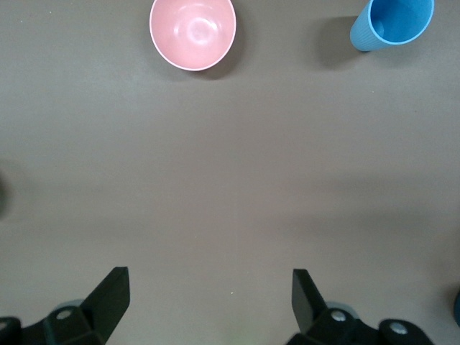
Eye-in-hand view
1. Distance from the jaw tips to the pink bowl located at 192,31 along the approach axis? A rough figure will do.
34 centimetres
2. Seen from my wrist camera, is the pink bowl located at 192,31 above or below my line, and how far? A rough figure will do.
Up 26 centimetres
3. How far do I shift left or right to line up with the pink bowl located at 192,31? A rough figure will do.
Left 5 centimetres
